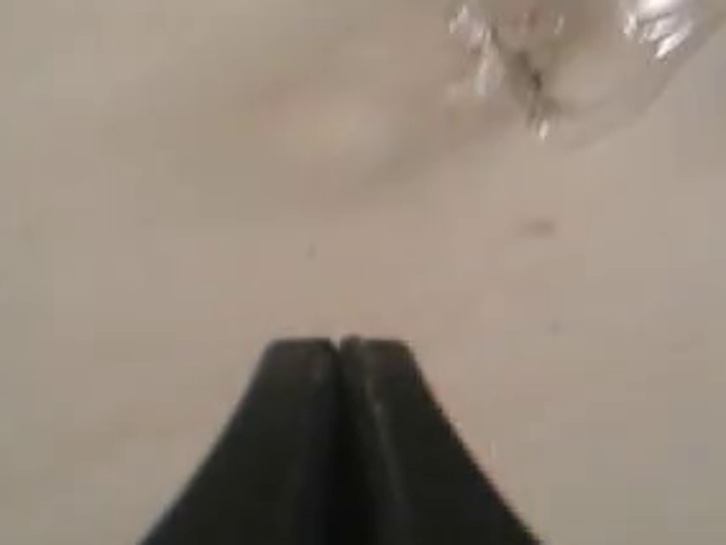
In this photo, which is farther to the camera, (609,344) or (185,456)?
(609,344)

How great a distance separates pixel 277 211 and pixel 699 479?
161 mm

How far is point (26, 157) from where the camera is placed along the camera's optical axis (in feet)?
1.155

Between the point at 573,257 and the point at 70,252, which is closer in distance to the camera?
the point at 70,252

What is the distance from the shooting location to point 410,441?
0.097 meters

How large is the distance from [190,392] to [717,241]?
0.178m

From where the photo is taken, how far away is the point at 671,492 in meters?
0.414

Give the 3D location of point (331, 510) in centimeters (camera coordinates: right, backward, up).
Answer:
(-0.2, -9.8, -1.8)

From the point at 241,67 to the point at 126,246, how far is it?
6.2 cm

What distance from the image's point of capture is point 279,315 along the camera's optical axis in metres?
0.375

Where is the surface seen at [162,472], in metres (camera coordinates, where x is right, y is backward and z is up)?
(-0.057, -0.366, -0.056)

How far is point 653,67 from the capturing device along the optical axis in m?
0.408

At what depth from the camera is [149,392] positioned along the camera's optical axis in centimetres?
36.5

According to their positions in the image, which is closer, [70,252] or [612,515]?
[70,252]

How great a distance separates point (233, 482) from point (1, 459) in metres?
0.280

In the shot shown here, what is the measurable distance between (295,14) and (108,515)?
0.503ft

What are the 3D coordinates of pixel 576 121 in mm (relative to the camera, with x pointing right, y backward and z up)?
(68, -401, 48)

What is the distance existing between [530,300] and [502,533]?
0.315 meters

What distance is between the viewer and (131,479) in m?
0.364

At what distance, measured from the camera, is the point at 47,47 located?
1.158ft

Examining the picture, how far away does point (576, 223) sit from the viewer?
402 mm
